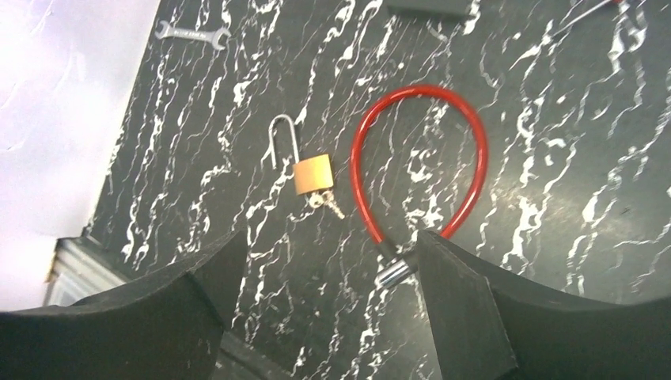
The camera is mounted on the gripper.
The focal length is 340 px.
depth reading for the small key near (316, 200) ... 46.8 centimetres
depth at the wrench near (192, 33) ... 59.8 centimetres
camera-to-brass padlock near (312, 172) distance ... 46.8 centimetres
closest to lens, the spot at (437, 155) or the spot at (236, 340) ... the spot at (437, 155)
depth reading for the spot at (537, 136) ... 37.9 centimetres
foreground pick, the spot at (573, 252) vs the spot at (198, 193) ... the spot at (573, 252)
